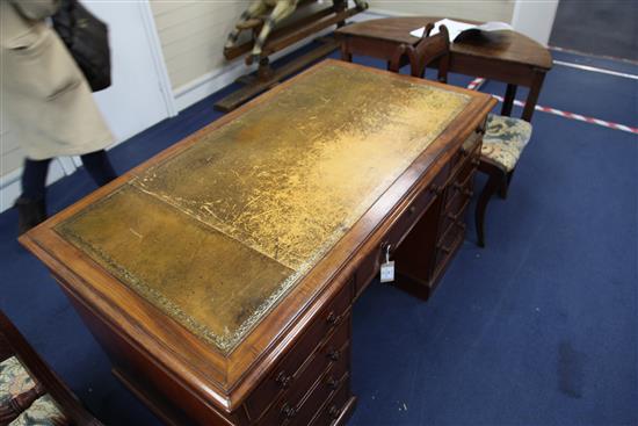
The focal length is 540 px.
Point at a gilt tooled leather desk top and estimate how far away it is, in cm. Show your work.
Location: (260, 197)
Edges: (121, 281), (462, 93)
Apparent span = sqrt((462 - 121)**2 + (281 - 93)**2) = 389 px
True span ~ 99.9 cm
Depth = focal length * true span / apparent span = 540 * 99.9 / 389 = 138.7 cm
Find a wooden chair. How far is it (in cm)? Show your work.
Location: (495, 132)
Edges: (423, 35), (505, 197)
Apparent span = sqrt((505 - 423)**2 + (197 - 35)**2) = 182 px
True span ~ 69.3 cm
Depth = focal length * true span / apparent span = 540 * 69.3 / 182 = 205.6 cm
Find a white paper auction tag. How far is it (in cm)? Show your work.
Location: (388, 267)
Edges: (386, 281), (389, 244)
Apparent span = sqrt((389 - 386)**2 + (281 - 244)**2) = 37 px
True span ~ 9.9 cm
Depth = focal length * true span / apparent span = 540 * 9.9 / 37 = 144.5 cm
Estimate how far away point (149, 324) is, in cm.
113.7
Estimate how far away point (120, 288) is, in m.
1.20
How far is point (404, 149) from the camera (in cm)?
151.8
